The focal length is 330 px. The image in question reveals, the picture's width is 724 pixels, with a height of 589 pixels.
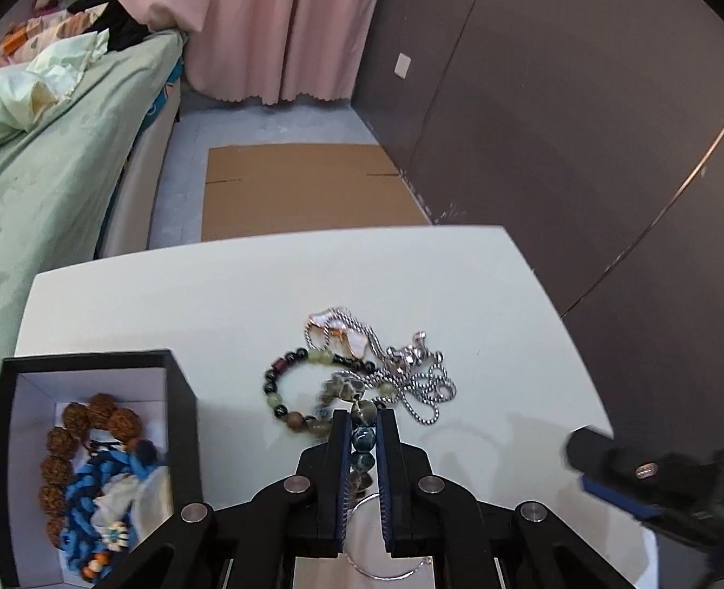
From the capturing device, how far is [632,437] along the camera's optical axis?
420mm

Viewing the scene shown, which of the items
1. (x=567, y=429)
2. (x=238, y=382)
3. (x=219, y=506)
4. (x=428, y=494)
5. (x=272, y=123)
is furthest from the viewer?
(x=272, y=123)

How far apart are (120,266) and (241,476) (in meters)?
0.17

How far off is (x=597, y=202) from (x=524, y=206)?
19.1 centimetres

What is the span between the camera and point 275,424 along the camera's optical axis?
6.37 inches

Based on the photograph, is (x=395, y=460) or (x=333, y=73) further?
(x=333, y=73)

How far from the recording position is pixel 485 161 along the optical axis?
2.466 feet

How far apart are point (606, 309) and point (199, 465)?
64.1 centimetres

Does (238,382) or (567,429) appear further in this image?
(567,429)

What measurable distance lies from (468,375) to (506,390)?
30 millimetres

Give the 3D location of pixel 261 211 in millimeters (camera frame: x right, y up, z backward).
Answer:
(-280, 237, -888)

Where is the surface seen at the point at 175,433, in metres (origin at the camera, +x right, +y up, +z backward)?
(-0.072, -0.051, -0.105)

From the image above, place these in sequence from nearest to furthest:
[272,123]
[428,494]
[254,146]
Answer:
[428,494]
[254,146]
[272,123]

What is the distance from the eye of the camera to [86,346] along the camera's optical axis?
0.510 ft

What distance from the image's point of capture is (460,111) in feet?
2.61

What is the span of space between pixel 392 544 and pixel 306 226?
0.88 metres

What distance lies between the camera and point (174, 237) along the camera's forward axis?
2.544 feet

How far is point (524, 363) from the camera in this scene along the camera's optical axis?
8.67 inches

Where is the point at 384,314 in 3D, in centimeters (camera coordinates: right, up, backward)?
(1.5, -1.3, -22.0)

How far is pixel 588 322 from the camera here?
0.53 meters

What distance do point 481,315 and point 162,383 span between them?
0.699 ft

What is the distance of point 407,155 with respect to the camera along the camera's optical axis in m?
1.08

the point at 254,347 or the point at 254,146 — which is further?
the point at 254,146
